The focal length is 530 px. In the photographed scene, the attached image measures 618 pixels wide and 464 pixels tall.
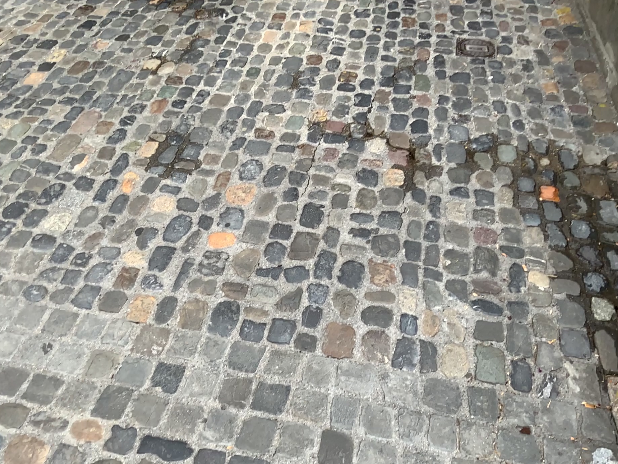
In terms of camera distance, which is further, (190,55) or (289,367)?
(190,55)

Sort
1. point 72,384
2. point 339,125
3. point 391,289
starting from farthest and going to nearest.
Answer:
1. point 339,125
2. point 391,289
3. point 72,384

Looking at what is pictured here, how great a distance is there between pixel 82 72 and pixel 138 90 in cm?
37

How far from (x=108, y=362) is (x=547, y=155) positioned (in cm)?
190

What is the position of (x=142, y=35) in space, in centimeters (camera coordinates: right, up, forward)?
(-95, 113, 305)

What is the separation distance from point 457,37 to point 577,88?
733 mm

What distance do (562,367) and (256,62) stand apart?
2.06 metres

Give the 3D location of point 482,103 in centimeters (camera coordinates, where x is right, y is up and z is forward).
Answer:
(83, 61, 256)

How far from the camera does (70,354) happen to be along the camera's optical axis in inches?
64.3

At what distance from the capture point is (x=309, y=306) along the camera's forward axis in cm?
175

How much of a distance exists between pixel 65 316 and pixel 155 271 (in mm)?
319

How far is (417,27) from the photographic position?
3063 millimetres

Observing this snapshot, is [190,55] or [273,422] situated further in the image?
[190,55]

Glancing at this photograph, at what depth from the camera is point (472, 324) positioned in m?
1.70

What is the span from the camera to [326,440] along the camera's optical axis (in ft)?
4.74

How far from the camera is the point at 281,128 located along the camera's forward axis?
2.42 metres

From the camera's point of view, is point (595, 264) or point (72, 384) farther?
point (595, 264)

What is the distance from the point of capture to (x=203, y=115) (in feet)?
8.19

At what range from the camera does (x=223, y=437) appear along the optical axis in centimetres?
145

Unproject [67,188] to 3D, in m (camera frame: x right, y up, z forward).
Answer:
(-0.98, 0.18, 2.15)

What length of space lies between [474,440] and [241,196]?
1.20 metres

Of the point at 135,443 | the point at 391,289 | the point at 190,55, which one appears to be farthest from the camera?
the point at 190,55

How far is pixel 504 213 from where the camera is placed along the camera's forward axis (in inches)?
80.6
